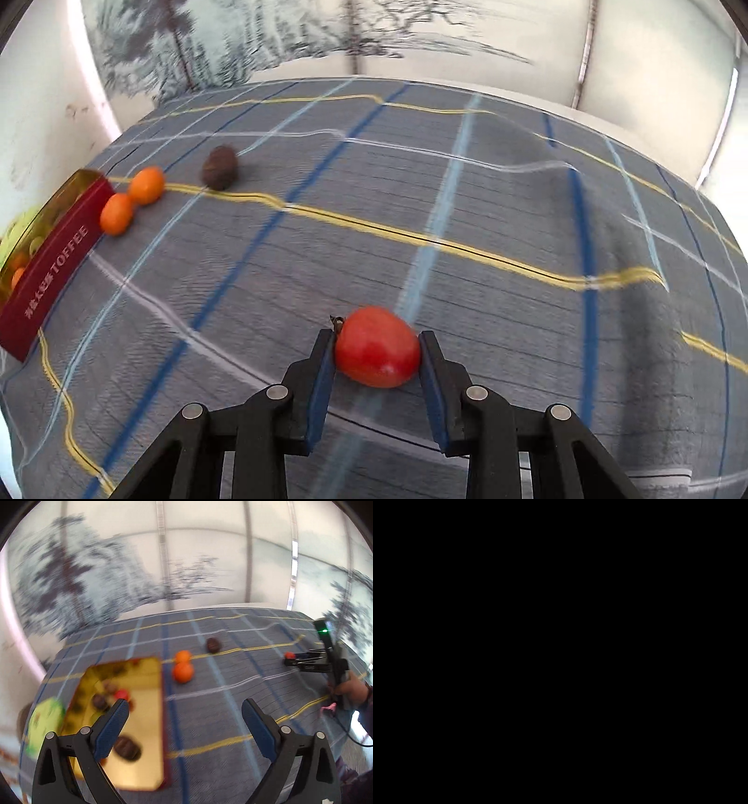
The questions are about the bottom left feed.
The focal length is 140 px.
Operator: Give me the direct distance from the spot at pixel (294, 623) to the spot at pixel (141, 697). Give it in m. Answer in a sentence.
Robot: A straight line from the spot at pixel (294, 623) to the spot at pixel (141, 697) would be 0.665 m long.
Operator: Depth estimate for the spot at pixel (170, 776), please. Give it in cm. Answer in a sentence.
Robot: Along the camera's viewing axis, the spot at pixel (170, 776) is 14.8 cm out.
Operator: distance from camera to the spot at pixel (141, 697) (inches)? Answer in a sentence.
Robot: The depth of the spot at pixel (141, 697) is 10.3 in.
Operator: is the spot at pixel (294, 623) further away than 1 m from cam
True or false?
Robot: False.
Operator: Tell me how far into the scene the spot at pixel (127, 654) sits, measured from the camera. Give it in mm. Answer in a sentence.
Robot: The z-distance from the camera to the spot at pixel (127, 654) is 376 mm.
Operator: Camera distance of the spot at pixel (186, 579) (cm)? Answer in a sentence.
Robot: Relative to the camera, the spot at pixel (186, 579) sits at a depth of 67.0 cm.
